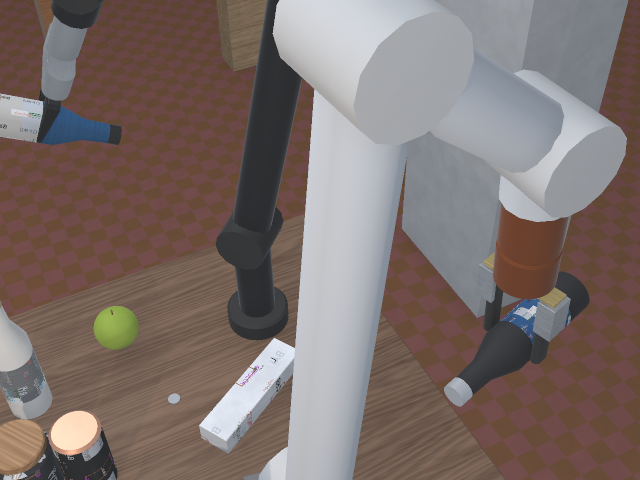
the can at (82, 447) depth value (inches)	40.9
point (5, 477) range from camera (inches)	41.4
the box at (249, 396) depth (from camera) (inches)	47.1
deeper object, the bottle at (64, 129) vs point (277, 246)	point (277, 246)
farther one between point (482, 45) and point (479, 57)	point (482, 45)
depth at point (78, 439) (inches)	41.2
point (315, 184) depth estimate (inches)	26.4
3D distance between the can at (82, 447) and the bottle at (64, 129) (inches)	17.8
